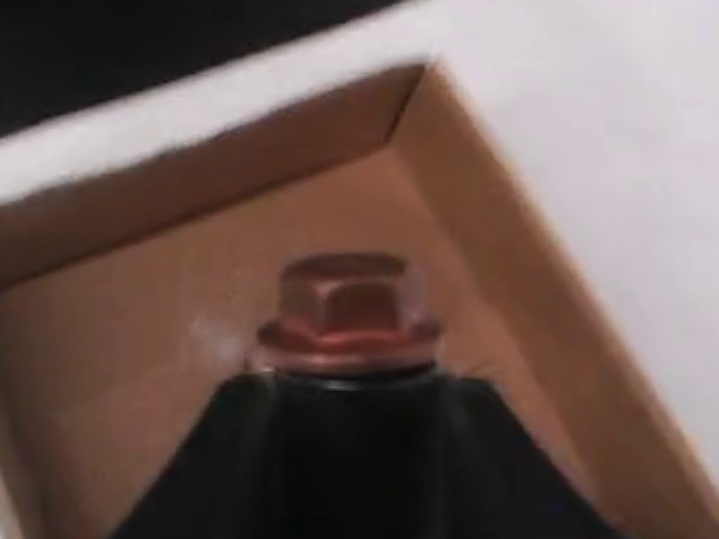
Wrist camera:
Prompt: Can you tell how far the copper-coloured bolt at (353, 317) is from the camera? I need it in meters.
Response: Its depth is about 0.11 m.

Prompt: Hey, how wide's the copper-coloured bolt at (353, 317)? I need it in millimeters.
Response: About 16 mm, judging by the image.

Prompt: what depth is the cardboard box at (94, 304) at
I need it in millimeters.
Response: Roughly 278 mm from the viewpoint.

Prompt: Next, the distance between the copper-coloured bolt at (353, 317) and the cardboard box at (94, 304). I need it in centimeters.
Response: Around 19 cm, point to point.

